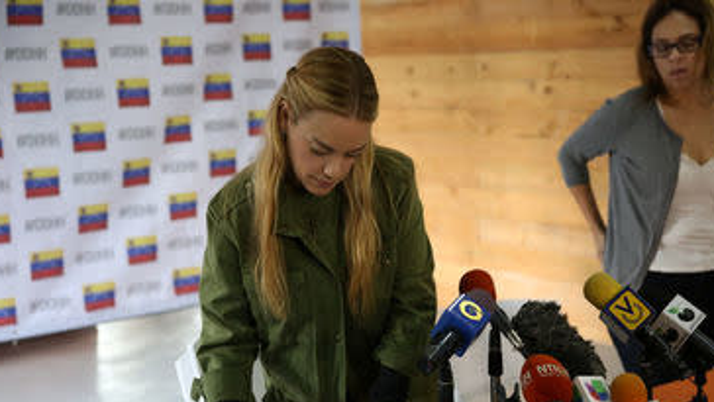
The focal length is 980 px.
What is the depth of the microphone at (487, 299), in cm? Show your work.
Edge pixels: (458, 284), (528, 354)
True size across the view: about 15.6 cm
Size in the image = sqrt((528 - 458)^2 + (354 - 284)^2) = 99 px
Distance from the camera = focal length * true size / size in the image = 980 * 15.6 / 99 = 154.4 cm
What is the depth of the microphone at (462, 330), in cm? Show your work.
Edge pixels: (489, 294), (427, 369)
True size across the view: about 13.6 cm
Size in the image = sqrt((489 - 427)^2 + (369 - 294)^2) = 97 px
Distance from the camera = focal length * true size / size in the image = 980 * 13.6 / 97 = 137.4 cm
